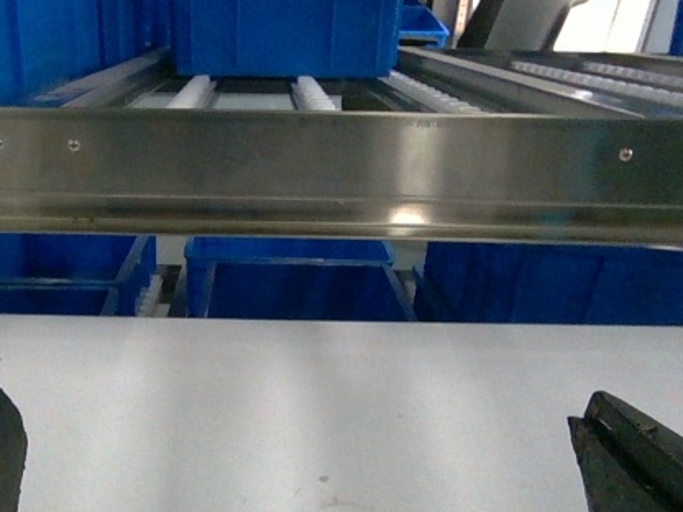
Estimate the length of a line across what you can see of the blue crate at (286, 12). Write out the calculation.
True size ≈ 31.2 cm
Edge pixels: (171, 12), (398, 12)
Size in pixels = 398 − 171 = 227 px
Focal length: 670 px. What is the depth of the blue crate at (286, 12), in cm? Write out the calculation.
Depth = focal length × true size ÷ size in pixels = 670 × 31.2 ÷ 227 = 92.1 cm
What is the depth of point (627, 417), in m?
0.091
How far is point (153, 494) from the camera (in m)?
0.408
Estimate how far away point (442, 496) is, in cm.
41.0
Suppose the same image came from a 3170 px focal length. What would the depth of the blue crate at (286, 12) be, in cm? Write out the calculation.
Depth = focal length × true size ÷ size in pixels = 3170 × 31.2 ÷ 227 = 435.7 cm
